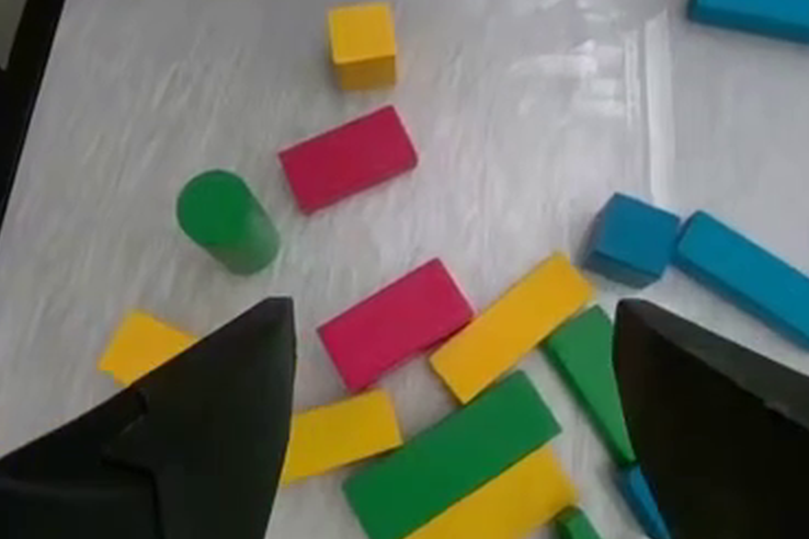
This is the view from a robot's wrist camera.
> If the arm carries something sideways from the yellow cube at [358, 20] to the round green block at [222, 215], which direction does it move across the picture, left or right? Answer in JSON.
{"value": "left"}
> If the robot collected items in top-down order as shown in the photo, which of the yellow cube at [358, 20] or the round green block at [222, 215] would be collected later? Answer in JSON.
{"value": "the round green block"}
> Suppose the image is mirrored top-to-bottom; is the yellow bar block at [553, 292] then positioned lower in it than the yellow cube at [358, 20]? Answer in JSON.
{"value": "no"}
> If objects are stored in an array ordered by image column, with index 0 at the left, which gets the last index: the yellow cube at [358, 20] or the yellow bar block at [553, 292]? Answer in JSON.
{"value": "the yellow bar block"}
> Knock the round green block at [222, 215] into the yellow bar block at [553, 292]: which way does the yellow bar block at [553, 292] go on camera, left or right? Answer in JSON.
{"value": "right"}
